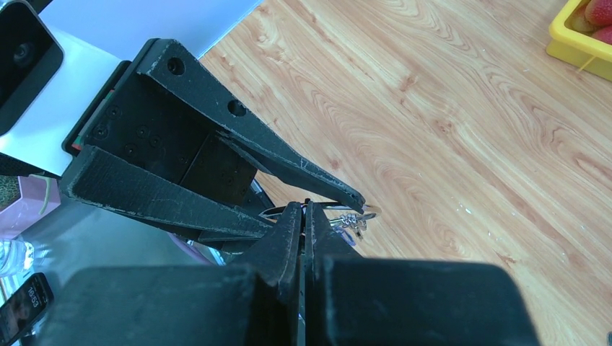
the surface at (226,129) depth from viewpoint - 15 cm
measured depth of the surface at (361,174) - 47 cm
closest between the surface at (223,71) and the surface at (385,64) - the surface at (385,64)
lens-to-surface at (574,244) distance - 38 cm
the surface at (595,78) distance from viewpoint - 41 cm
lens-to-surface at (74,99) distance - 13 cm
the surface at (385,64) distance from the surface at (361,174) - 18 cm
